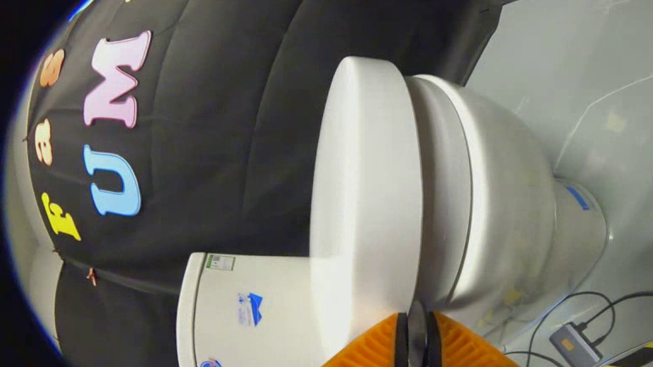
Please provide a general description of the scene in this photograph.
The photograph, which appears turned on its side, shows a white toilet with its tank in front of a dark backdrop decorated with colourful letters. Orange gripper fingers are visible at the bottom edge. A small device with dark cables lies on the grey floor nearby.
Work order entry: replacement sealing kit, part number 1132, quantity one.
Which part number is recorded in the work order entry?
The recorded part number is 1132.
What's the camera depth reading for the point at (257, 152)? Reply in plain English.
83.9 cm.
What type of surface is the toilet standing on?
A grey, marked floor.
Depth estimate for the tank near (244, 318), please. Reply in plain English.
About 41.8 cm.
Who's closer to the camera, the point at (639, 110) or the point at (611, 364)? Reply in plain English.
The point at (611, 364), by the look of it.
